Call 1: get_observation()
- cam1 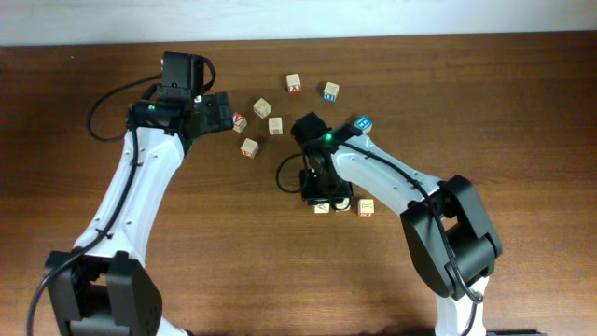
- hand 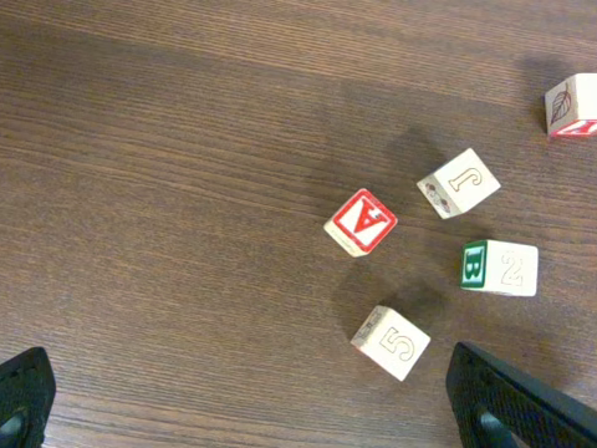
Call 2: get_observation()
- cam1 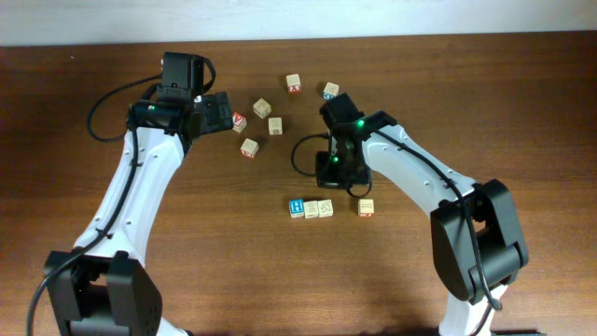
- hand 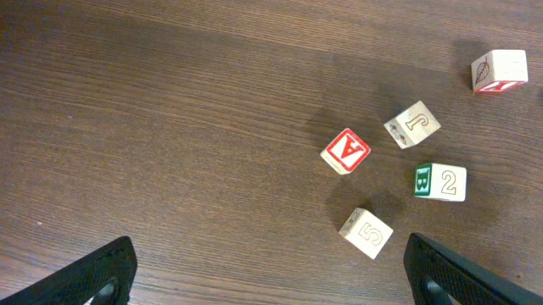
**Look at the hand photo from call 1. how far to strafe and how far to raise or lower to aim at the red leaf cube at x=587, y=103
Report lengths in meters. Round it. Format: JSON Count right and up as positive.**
{"right_m": 0.21, "up_m": 0.03}

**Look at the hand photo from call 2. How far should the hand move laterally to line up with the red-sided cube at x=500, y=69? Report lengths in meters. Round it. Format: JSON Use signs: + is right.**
{"right_m": 0.21}

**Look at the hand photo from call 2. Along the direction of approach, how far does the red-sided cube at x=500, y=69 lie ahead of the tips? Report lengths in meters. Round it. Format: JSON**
{"result_m": 0.19}

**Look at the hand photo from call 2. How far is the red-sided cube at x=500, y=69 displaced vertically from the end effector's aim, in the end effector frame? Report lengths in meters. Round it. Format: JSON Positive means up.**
{"up_m": 0.03}

